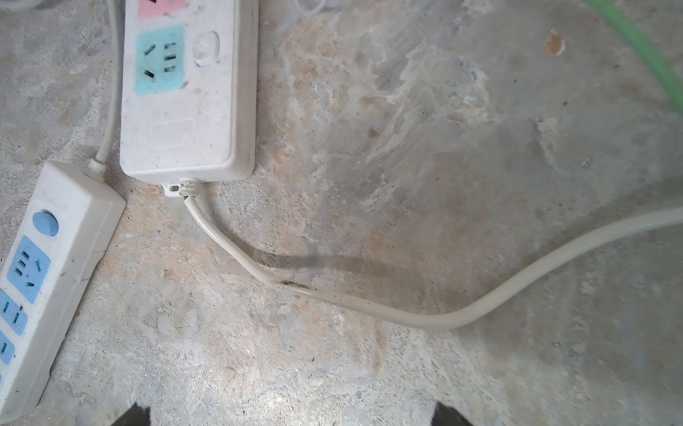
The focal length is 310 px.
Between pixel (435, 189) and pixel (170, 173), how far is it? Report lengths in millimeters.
approx. 148 mm
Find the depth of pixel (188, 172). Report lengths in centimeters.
approx. 16.9 cm
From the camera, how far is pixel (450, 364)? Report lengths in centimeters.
approx. 16.1 cm
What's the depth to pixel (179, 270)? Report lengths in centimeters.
approx. 19.0 cm
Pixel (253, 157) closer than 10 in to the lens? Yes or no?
yes
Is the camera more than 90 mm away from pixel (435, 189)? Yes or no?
yes
